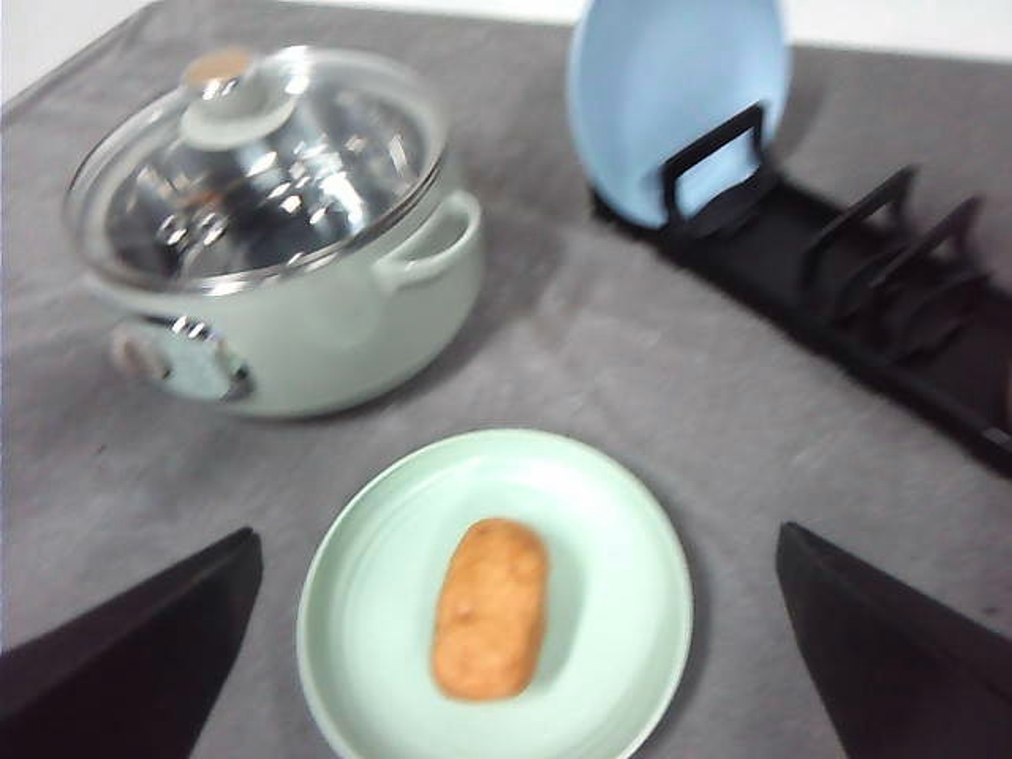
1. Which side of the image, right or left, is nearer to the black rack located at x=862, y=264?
Right.
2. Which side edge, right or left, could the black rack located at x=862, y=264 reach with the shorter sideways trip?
Right.
